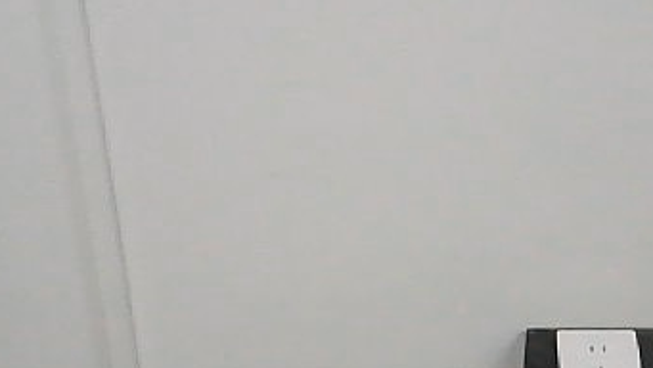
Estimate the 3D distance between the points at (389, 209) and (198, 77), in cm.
22.6
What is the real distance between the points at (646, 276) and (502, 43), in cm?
28.8
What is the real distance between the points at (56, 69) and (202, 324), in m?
0.292
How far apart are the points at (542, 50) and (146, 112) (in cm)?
39.0
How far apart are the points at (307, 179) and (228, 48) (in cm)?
14.5
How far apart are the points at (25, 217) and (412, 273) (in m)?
0.404
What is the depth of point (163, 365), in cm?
103.7
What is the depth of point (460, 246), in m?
0.989
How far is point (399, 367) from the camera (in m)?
1.047
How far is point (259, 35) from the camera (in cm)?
89.3
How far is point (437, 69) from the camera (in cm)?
90.6
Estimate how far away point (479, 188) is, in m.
0.962
